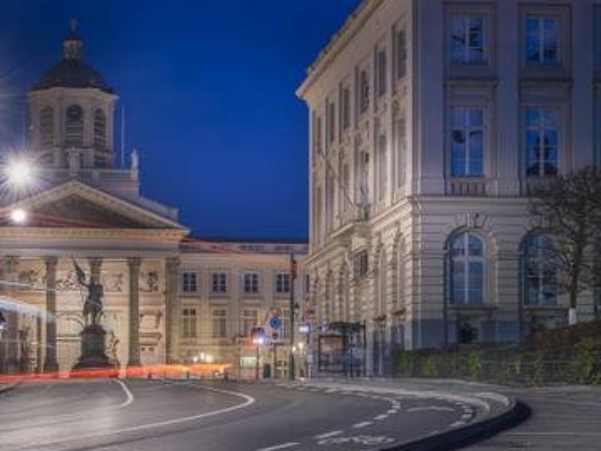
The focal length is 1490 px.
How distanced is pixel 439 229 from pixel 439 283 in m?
2.43

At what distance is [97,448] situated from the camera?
714 inches

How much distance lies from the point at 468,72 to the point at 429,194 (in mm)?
5931

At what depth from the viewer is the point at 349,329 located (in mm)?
75010

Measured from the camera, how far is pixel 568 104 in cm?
6896

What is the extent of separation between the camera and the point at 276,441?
18896 millimetres

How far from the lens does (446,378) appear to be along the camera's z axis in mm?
56524

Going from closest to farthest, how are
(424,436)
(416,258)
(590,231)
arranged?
(424,436) < (590,231) < (416,258)

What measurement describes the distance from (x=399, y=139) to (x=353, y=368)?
39.5ft

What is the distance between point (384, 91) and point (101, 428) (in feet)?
178

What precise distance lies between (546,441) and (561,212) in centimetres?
3688

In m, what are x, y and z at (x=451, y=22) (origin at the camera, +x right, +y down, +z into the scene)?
(6.94, -9.32, 68.78)

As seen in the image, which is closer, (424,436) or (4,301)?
(424,436)

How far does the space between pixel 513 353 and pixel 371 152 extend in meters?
31.7

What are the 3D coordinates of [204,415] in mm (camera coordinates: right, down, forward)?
(-1784, 3522, 27677)

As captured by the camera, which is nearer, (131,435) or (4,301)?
(131,435)

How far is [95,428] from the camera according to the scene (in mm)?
23015

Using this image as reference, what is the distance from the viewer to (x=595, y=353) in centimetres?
3921

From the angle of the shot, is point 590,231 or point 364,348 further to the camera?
point 364,348

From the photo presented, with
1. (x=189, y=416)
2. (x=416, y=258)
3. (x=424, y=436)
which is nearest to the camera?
(x=424, y=436)

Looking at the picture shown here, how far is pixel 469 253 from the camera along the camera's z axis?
6845cm

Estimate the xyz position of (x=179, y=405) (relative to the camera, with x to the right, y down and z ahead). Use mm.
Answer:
(-2712, 4022, 33361)

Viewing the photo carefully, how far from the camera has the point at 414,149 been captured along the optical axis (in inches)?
2695
